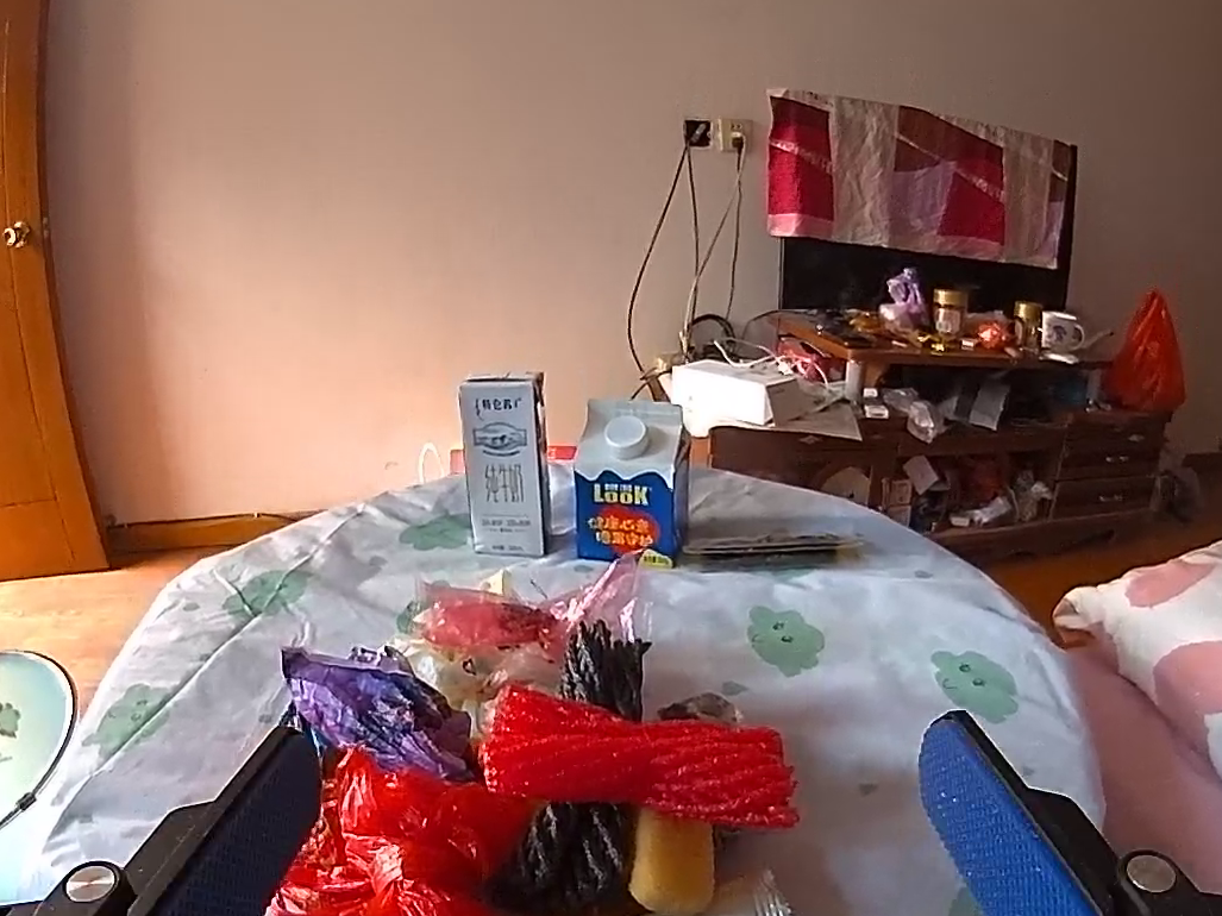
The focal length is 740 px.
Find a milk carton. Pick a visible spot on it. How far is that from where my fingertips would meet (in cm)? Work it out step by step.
Where the fingertips would meet: pixel (618, 721), depth ~ 12.9 cm
Milk carton: pixel (633, 450), depth ~ 49.3 cm
Ahead = object depth - fingertip depth = 49.3 - 12.9 = 36.4 cm
Right of the fingertips ~ 1.3 cm
Down from the fingertips ~ -8.3 cm
Total distance = sqrt(ahead**2 + right**2 + down**2) = sqrt(36.4**2 + 1.3**2 + (-8.3)**2) = 37.4 cm
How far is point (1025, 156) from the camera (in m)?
1.59
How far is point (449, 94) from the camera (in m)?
1.52
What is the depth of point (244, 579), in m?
0.48
